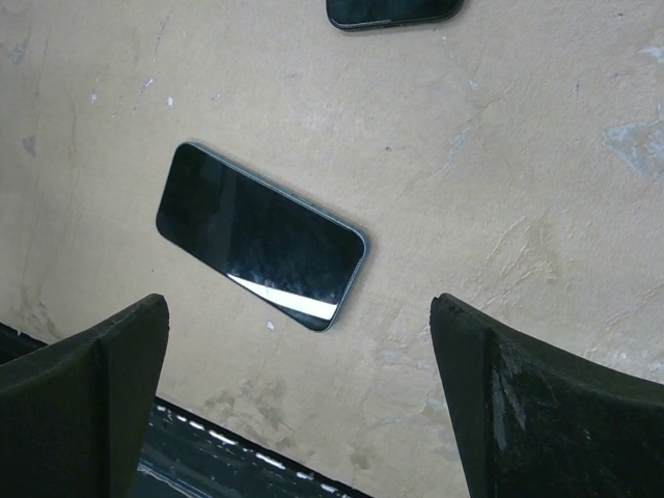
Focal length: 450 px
- Could you check which is nearer to the camera, the spot at pixel [275, 308] or the spot at pixel [632, 146]?
= spot at pixel [632, 146]
- Please tell me the depth of the spot at pixel [175, 344] as seen from the camera. Measure in centimetres. Digits only.
= 33.8
- Distance, the spot at pixel [175, 344] to the spot at pixel [275, 308] (centimetres)? Digits only.
= 10.2
- So how far away from us is the spot at pixel [519, 27] in this picture (centimetres)? Digits only.
= 21.9
- For the log: distance between the spot at pixel [294, 72] and the spot at pixel [70, 130] (centimetres)? Digits only.
= 19.3
- Please report the distance between the lens and the spot at pixel [58, 295]. Measure in centimetres. Digits only.
= 37.6
- Distance of the spot at pixel [70, 130] from the lens (centimetres)? Digits only.
= 33.4
- Give me the direct distance from the spot at pixel [58, 295] to the spot at pixel [519, 27]. Measure in centimetres. Digits only.
= 39.1
